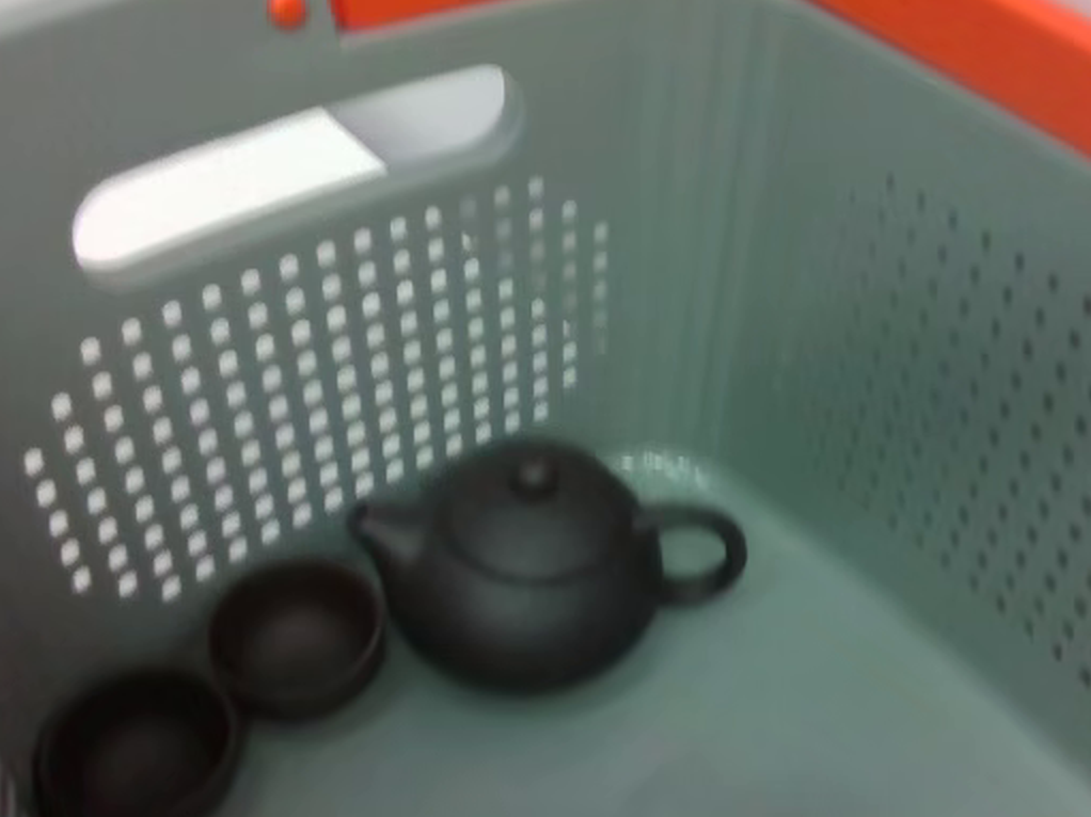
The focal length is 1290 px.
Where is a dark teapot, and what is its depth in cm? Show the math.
Position in the image: (524, 579)
Edge pixels: (399, 624), (664, 505)
Apparent span = sqrt((664 - 399)^2 + (624 - 505)^2) = 290 px
Real span: about 8.5 cm
Distance = focal length * real span / apparent span = 1290 * 8.5 / 290 = 37.8 cm
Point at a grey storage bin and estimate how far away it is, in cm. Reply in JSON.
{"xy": [1008, 702], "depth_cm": 39.9}
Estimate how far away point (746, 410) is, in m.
0.432
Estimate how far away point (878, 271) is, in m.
0.358
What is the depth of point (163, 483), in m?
0.340
